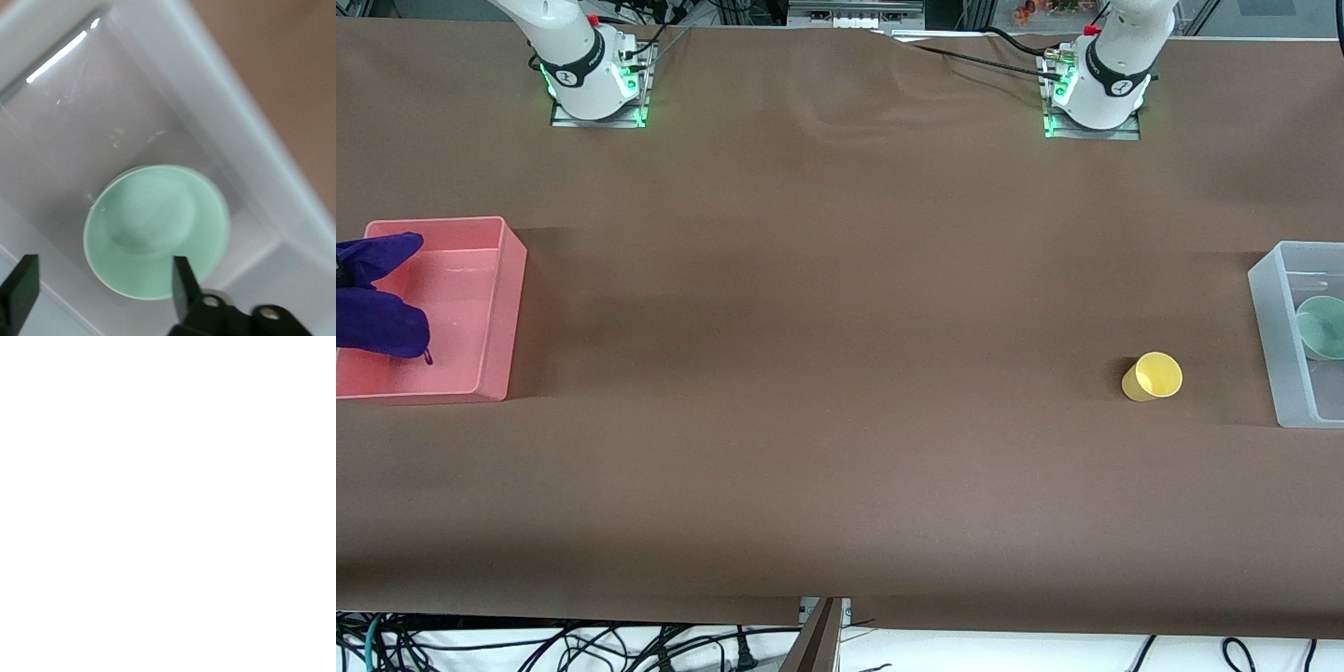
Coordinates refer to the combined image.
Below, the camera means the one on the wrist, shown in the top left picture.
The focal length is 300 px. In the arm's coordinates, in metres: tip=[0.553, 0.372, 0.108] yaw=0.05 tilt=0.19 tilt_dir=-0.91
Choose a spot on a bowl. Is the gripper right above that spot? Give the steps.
Bowl: at (156, 228)
Where the gripper would land: (99, 195)
Offset right in the image ≈ 0.053 m
Offset up in the image ≈ -0.040 m
Image right, in the arm's axes = (cos(yaw), sin(yaw)) = (cos(0.05), sin(0.05)) = (0.999, 0.050)
Image up, in the arm's axes = (-sin(yaw), cos(yaw)) = (-0.050, 0.999)
Move = offset right * image right + offset up * image up = 0.053 * (0.999, 0.050) + (-0.040) * (-0.050, 0.999) = (0.055, -0.037) m
New position = tip + move = (0.553, 0.372) + (0.055, -0.037) = (0.608, 0.335) m
Distance to move = sqrt(0.055^2 + (-0.037)^2) = 0.066 m
Lined up (within 0.02 m)? 0.066 >= 0.02, so no
